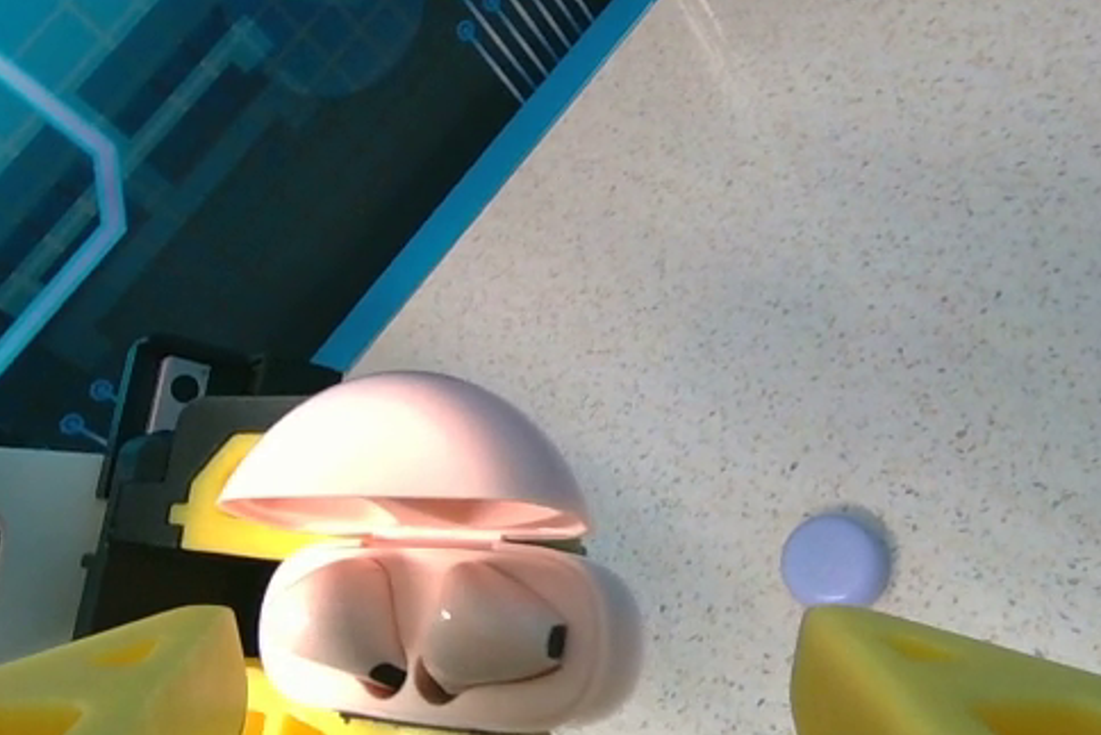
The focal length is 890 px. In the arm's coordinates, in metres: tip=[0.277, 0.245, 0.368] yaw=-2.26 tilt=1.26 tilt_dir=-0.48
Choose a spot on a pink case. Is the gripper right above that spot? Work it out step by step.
Pink case: pixel (412, 465)
Spot straight below the gripper: (533, 662)
Gap right in the picture ≈ -0.004 m
Gap up in the picture ≈ 0.016 m
Picture right, in the arm's axes = (cos(yaw), sin(yaw)) = (cos(-2.26), sin(-2.26)) = (-0.636, -0.772)
Picture up, in the arm's axes = (-sin(yaw), cos(yaw)) = (0.772, -0.636)
Move = gap right · picture right + gap up · picture up = -0.004 · (-0.636, -0.772) + 0.016 · (0.772, -0.636) = (0.015, -0.007) m
Goal = tip + move = (0.277, 0.245) + (0.015, -0.007) = (0.292, 0.238) m
Distance to move = √(0.015² + (-0.007)²) = 0.017 m
Lined up (within 0.02 m)? 0.017 < 0.02, so yes
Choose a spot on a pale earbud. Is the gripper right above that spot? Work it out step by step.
Pale earbud: pixel (492, 631)
Spot straight below the gripper: (533, 662)
Gap right in the picture ≈ -0.004 m
Gap up in the picture ≈ 0.003 m
Picture right, in the arm's axes = (cos(yaw), sin(yaw)) = (cos(-2.26), sin(-2.26)) = (-0.636, -0.772)
Picture up, in the arm's axes = (-sin(yaw), cos(yaw)) = (0.772, -0.636)
Move = gap right · picture right + gap up · picture up = -0.004 · (-0.636, -0.772) + 0.003 · (0.772, -0.636) = (0.005, 0.001) m
Goal = tip + move = (0.277, 0.245) + (0.005, 0.001) = (0.282, 0.246) m
Distance to move = √(0.005² + 0.001²) = 0.005 m
Lined up (within 0.02 m)? 0.005 < 0.02, so yes
